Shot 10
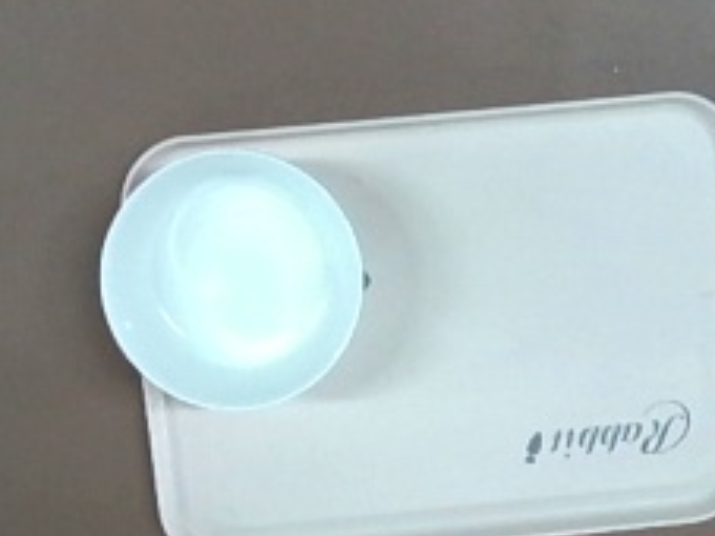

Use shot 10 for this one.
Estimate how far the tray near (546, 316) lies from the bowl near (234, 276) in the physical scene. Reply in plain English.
approx 15.8 cm
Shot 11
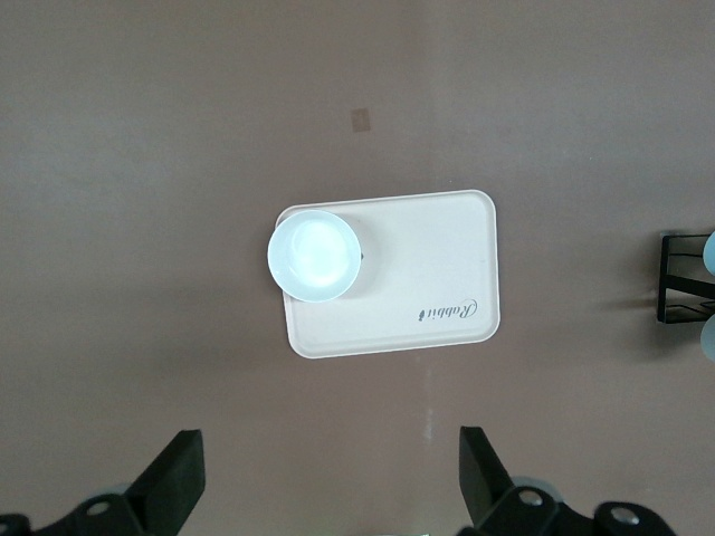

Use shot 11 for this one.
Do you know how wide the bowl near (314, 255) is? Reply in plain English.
Roughly 12.1 cm.
